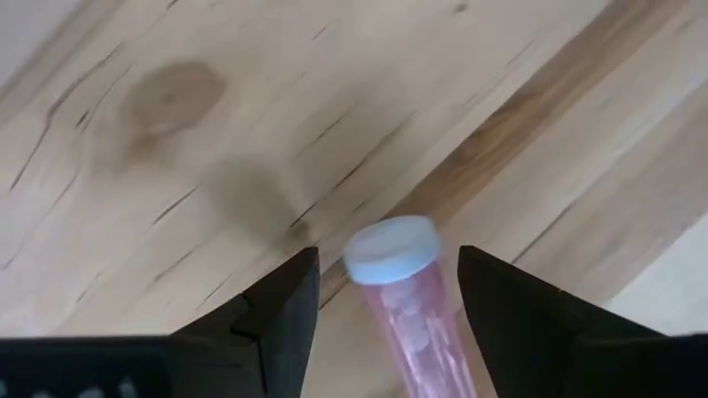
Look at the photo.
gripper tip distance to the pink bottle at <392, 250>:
3 mm
